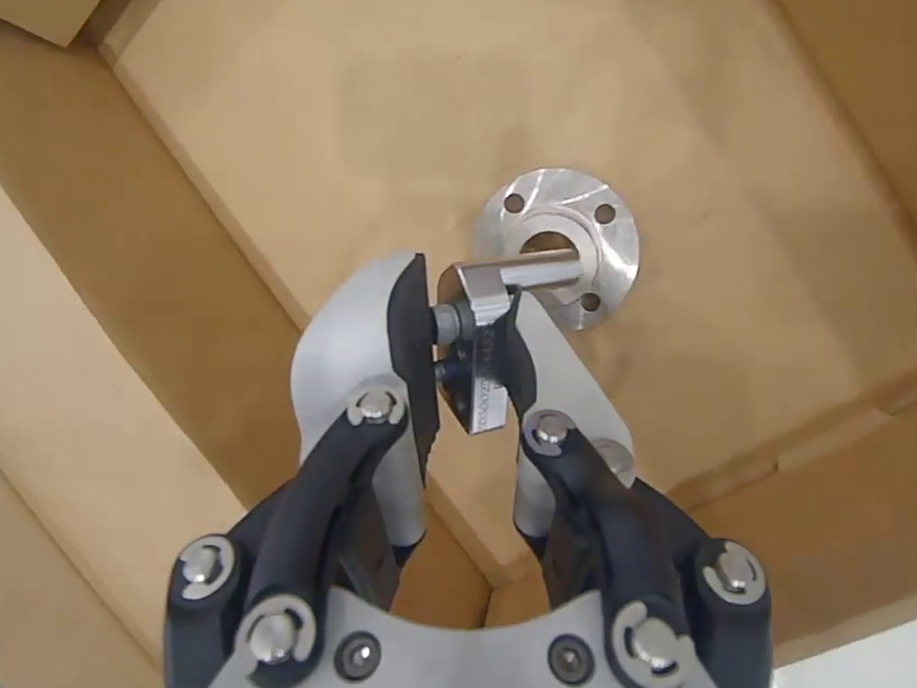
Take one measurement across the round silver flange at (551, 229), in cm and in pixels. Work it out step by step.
Real span ≈ 5.5 cm
Edges: (500, 188), (628, 291)
Apparent span = √((628 - 500)² + (291 - 188)²) = 164 px
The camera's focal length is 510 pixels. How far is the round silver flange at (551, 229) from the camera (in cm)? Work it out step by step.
Distance = focal length × real span / apparent span = 510 × 5.5 / 164 = 17.1 cm
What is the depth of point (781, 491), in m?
0.166
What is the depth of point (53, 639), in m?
0.267
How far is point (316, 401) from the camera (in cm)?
10.8
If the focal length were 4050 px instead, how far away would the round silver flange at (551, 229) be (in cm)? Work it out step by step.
Distance = focal length × real span / apparent span = 4050 × 5.5 / 164 = 135.8 cm
